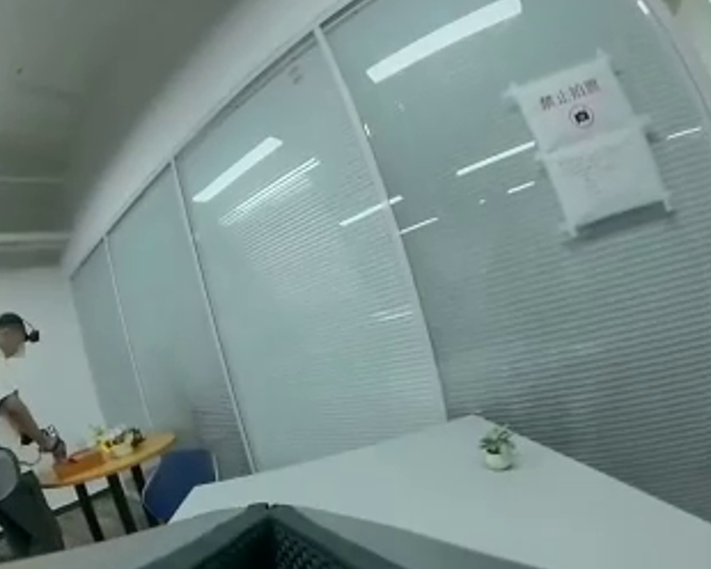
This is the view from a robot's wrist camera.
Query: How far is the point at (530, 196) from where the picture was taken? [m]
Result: Roughly 1.08 meters.
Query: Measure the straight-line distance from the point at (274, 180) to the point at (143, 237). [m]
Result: That's roughly 1.26 meters.
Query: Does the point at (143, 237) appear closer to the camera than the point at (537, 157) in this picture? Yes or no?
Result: No.
